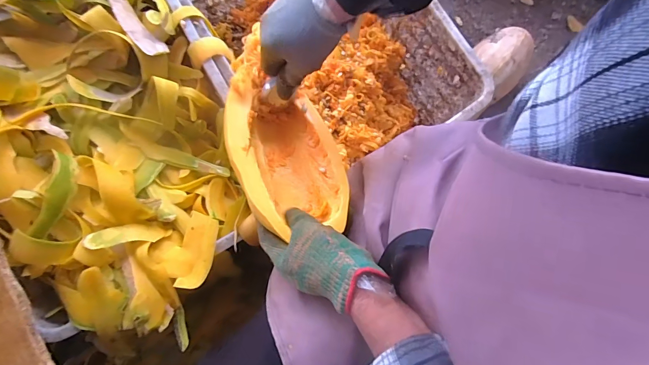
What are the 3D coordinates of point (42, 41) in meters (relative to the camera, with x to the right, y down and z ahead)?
(-0.421, -0.211, 0.524)

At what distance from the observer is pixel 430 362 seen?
26.6 cm

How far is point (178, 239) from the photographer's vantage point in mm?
465

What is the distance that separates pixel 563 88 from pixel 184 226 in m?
0.435

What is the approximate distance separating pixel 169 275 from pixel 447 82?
52.3 centimetres

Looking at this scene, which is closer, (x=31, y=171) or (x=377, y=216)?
(x=377, y=216)

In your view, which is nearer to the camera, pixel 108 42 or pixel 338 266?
pixel 338 266

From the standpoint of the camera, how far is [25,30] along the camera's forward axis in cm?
51.8

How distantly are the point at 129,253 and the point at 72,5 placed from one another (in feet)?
1.199

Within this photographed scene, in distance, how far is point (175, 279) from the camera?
42.6 centimetres

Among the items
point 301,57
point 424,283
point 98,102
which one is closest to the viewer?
point 424,283

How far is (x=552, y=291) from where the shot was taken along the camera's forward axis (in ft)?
0.526

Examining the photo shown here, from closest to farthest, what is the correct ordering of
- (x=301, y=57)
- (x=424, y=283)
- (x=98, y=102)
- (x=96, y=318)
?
1. (x=424, y=283)
2. (x=301, y=57)
3. (x=96, y=318)
4. (x=98, y=102)

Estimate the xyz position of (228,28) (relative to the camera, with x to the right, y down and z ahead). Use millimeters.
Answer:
(-217, -348, 798)

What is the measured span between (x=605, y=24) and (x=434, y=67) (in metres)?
0.483

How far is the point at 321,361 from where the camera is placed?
327mm

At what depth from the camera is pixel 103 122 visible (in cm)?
49.4

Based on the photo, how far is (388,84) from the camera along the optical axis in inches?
28.73

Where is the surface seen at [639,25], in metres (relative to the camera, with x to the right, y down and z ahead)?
(0.122, -0.061, 0.137)

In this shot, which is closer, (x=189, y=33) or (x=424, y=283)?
(x=424, y=283)

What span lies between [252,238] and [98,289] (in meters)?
0.186

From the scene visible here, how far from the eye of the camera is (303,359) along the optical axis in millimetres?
323

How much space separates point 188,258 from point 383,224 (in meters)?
0.249
